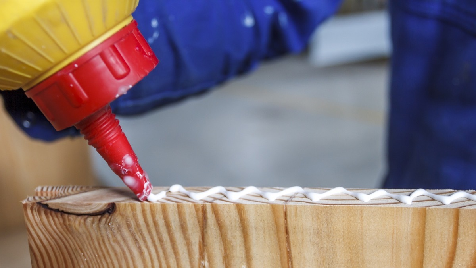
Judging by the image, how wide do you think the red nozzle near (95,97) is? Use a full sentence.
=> A grasp on the red nozzle near (95,97) requires a jaw opening of about 0.058 m.
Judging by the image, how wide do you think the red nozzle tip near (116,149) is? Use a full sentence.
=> A grasp on the red nozzle tip near (116,149) requires a jaw opening of about 0.014 m.
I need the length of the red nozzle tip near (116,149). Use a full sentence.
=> A ruler laid along the red nozzle tip near (116,149) would read about 0.045 m.
